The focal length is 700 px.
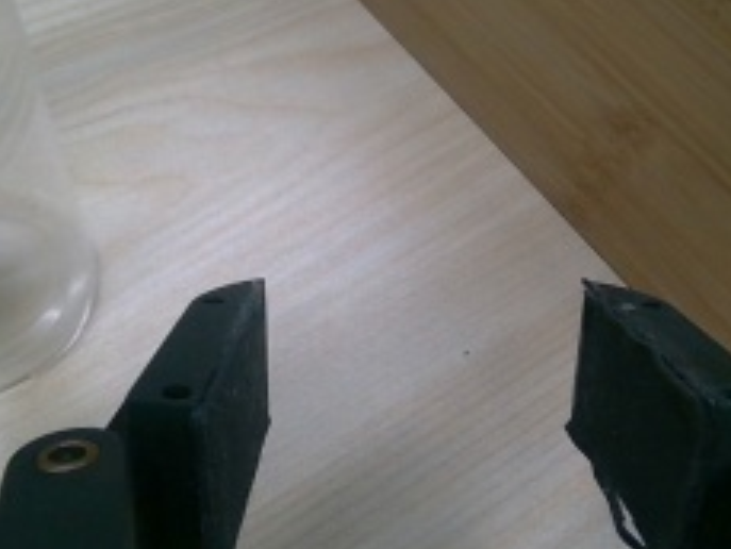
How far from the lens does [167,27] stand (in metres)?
0.183

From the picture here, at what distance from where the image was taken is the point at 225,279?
146 millimetres

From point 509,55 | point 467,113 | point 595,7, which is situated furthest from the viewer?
point 467,113

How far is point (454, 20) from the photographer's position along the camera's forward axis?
161 mm

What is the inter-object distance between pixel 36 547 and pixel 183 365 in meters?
0.026

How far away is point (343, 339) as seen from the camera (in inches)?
5.53

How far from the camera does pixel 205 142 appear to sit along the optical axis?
0.539 feet

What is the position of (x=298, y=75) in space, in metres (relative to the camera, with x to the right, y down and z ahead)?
(-0.017, -0.050, 0.177)

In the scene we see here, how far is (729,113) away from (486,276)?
57mm

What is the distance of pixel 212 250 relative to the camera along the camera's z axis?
14.9 cm

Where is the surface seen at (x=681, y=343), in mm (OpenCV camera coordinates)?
(38, 8, 83)

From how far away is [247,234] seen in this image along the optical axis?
152 mm

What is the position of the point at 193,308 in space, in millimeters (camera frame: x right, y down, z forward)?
(-23, 5, 93)

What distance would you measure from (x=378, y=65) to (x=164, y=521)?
137mm

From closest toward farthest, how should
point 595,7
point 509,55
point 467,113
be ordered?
point 595,7 → point 509,55 → point 467,113

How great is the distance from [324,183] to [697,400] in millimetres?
105

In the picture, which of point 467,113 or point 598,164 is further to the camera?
point 467,113

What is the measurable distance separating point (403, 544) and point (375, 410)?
25 mm

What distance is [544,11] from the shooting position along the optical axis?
0.446ft

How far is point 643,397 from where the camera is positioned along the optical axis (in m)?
0.083

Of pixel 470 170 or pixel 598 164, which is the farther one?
pixel 470 170

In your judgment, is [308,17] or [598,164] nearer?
[598,164]
